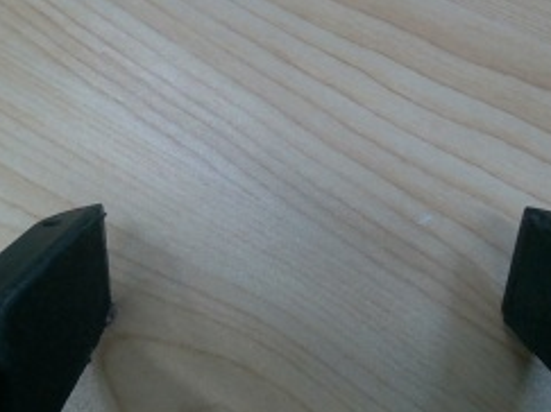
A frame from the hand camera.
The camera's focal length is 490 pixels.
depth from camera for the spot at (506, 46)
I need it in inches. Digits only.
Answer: 5.4
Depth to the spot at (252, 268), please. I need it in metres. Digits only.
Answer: 0.105
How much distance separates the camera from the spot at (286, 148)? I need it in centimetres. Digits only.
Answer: 12.0
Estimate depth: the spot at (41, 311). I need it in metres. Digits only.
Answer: 0.067
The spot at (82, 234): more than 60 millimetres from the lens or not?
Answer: Yes.
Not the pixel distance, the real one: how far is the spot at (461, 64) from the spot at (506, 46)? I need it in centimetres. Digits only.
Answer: 1.5
